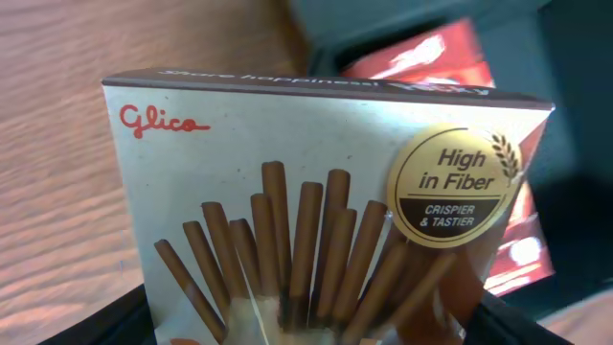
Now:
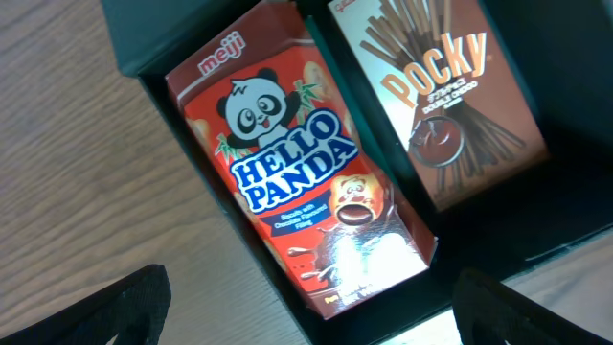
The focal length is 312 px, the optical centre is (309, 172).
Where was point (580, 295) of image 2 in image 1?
[589, 329]
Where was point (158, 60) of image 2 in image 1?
[348, 44]
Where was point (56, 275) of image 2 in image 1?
[77, 253]
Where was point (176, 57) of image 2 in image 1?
[360, 45]
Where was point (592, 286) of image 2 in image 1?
[598, 321]
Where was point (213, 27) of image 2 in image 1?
[405, 29]
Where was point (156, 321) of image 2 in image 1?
on the gripper
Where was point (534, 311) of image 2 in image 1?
on the gripper
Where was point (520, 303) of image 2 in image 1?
on the gripper
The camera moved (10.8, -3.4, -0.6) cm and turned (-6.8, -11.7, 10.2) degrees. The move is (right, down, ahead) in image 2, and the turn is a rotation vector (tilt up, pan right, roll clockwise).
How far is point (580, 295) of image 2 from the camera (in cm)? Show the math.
Same point in image 1: (589, 329)
Lens distortion: small
Without the rotation = (589, 329) rotated by (6.8, 11.7, -10.2) degrees = (740, 251)
Parallax in x = 740 - 580 = 160 px
Pixels from centre = 740 - 309 = 431 px
Depth = (focal length × move right - pixels from centre × move ahead) / parallax = (312 × 10.8 - 431 × (-0.6)) / 160 = (3369.6 - (-258.6)) / 160 = 3628.2 / 160 = 22.7 cm
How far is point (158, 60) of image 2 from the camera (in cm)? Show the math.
Same point in image 1: (348, 44)
Lens distortion: small
Without the rotation = (348, 44) rotated by (6.8, 11.7, -10.2) degrees = (390, -20)
Parallax in x = 390 - 158 = 232 px
Pixels from centre = 390 - 309 = 81 px
Depth = (focal length × move right - pixels from centre × move ahead) / parallax = (312 × 10.8 - 81 × (-0.6)) / 232 = (3369.6 - (-48.6)) / 232 = 3418.2 / 232 = 14.7 cm
